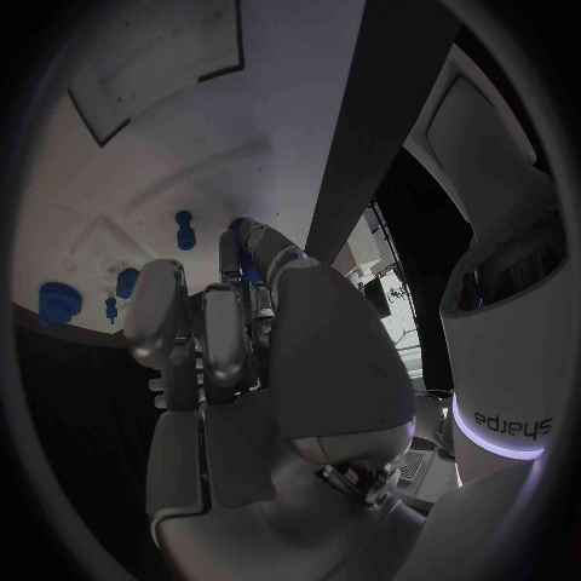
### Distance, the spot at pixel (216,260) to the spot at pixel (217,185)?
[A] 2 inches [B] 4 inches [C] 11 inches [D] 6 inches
[B]

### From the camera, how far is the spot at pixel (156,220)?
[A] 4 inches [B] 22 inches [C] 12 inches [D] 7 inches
[A]

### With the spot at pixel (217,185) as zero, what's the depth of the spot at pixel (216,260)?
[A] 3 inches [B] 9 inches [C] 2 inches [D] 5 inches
[A]

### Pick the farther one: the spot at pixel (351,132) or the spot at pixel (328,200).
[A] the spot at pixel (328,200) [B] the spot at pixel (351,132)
[A]

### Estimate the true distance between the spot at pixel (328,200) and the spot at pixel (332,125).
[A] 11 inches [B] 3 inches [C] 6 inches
[B]

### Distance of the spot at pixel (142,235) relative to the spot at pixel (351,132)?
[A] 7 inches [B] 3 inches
[A]

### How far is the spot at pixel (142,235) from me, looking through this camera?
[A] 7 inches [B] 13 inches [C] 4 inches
[C]

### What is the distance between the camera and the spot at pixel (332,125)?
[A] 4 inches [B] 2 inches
[A]

